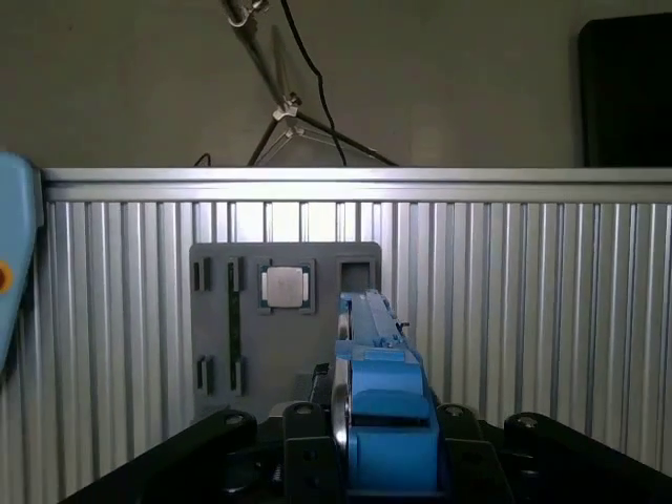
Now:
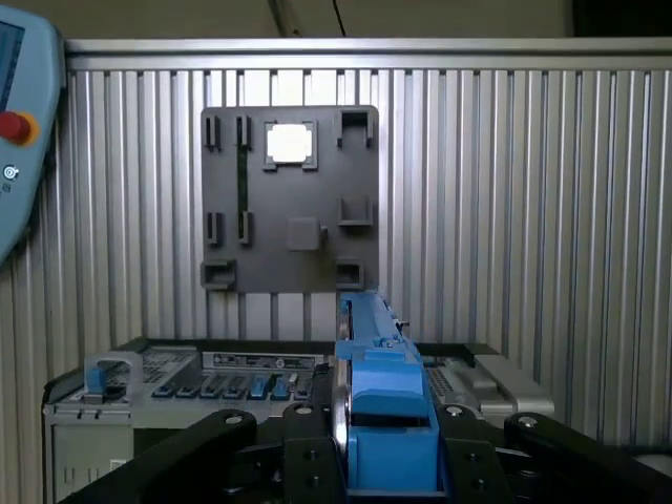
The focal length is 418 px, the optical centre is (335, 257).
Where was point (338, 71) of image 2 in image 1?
[337, 203]
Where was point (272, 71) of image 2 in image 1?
[266, 203]
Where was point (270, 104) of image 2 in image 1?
[264, 240]
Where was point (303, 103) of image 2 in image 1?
[300, 239]
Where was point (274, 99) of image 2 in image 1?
[268, 233]
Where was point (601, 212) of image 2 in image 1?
[618, 354]
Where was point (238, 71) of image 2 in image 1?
[229, 203]
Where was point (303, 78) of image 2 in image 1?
[300, 210]
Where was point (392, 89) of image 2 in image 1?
[395, 223]
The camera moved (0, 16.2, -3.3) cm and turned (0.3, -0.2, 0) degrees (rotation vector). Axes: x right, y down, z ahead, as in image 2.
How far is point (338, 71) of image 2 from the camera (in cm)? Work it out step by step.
In image 1: (337, 203)
Lens distortion: small
With the camera's turn undone = (337, 203) rotated by (-0.3, 0.2, 0) degrees = (338, 205)
Disparity in y = 205 - 71 = 134 px
Pixels from centre = 205 - 257 = -52 px
Depth = (focal length · move down - pixels from centre · move ahead) / disparity = (418 · 16.2 - (-52) · (-3.3)) / 134 = (6771.6 - 171.6) / 134 = 6600 / 134 = 49.3 cm
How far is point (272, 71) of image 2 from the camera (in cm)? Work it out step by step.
In image 1: (266, 203)
Lens distortion: small
With the camera's turn undone = (266, 203) rotated by (-0.3, 0.2, 0) degrees = (268, 205)
Disparity in y = 205 - 71 = 134 px
Pixels from centre = 205 - 257 = -52 px
Depth = (focal length · move down - pixels from centre · move ahead) / disparity = (418 · 16.2 - (-52) · (-3.3)) / 134 = (6771.6 - 171.6) / 134 = 6600 / 134 = 49.3 cm
